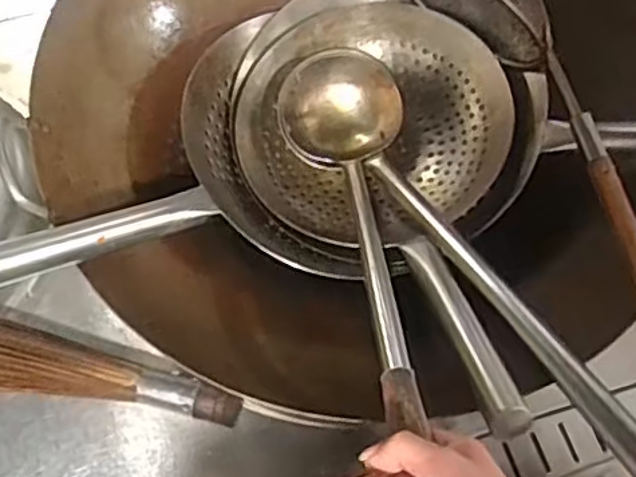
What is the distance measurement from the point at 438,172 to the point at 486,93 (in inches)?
3.73

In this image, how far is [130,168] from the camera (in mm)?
731

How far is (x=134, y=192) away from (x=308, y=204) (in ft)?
0.593

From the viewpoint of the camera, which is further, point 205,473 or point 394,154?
point 394,154

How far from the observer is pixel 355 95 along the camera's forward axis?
816 millimetres

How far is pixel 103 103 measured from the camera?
726 mm

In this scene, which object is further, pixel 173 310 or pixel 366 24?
pixel 366 24

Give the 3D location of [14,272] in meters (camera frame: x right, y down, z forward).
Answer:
(-0.217, 0.024, 0.525)

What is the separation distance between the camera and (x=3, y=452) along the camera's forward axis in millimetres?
738

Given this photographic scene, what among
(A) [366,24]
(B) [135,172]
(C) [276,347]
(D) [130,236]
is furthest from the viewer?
(A) [366,24]

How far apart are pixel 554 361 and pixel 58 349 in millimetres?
464

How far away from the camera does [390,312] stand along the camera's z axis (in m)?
0.600

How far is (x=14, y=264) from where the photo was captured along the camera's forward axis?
1.712 feet

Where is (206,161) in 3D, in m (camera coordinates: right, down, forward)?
(-0.110, -0.076, 0.736)

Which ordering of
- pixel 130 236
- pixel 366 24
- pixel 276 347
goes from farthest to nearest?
pixel 366 24, pixel 276 347, pixel 130 236

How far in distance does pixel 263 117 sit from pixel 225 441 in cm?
34.4

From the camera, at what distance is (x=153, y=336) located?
574 millimetres

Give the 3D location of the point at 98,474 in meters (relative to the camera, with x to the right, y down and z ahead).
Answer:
(-0.216, 0.232, 0.726)

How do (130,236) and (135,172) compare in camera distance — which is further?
(135,172)

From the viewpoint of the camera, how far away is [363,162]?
79.0 centimetres

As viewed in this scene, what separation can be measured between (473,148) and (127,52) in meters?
0.369

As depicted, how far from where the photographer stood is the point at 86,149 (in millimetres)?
693

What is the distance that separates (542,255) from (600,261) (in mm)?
66
